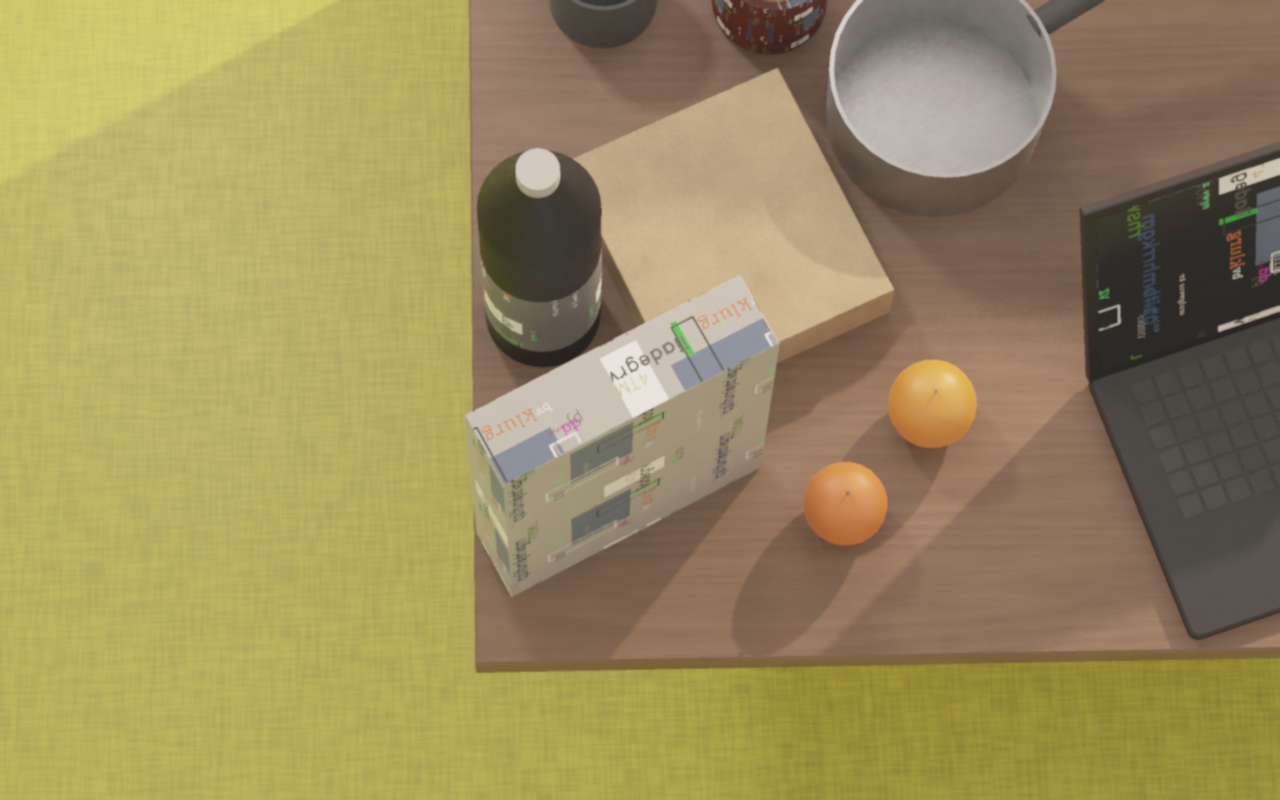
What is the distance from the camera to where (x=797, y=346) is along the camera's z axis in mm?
2924

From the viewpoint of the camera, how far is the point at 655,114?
118.09 inches

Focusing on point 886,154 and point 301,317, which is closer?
point 886,154

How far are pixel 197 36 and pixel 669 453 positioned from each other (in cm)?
111.8

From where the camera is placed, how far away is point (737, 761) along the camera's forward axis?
11.472 feet

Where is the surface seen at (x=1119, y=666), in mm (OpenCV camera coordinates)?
(435, 242, 3527)

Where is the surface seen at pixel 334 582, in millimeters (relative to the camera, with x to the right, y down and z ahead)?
(-278, 166, 3540)

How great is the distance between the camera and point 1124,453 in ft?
9.553

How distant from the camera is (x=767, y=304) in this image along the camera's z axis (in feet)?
9.513

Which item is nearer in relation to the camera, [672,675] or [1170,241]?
[1170,241]

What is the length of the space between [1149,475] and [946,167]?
28.7cm

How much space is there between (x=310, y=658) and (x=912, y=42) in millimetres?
880

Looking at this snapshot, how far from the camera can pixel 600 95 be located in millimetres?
3004

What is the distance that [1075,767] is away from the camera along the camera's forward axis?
3499 millimetres

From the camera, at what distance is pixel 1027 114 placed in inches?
118.07

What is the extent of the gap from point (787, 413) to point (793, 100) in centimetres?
23.8

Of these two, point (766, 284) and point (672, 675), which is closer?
point (766, 284)

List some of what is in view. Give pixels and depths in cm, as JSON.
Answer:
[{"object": "bottle", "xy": [540, 257], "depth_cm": 271.0}]
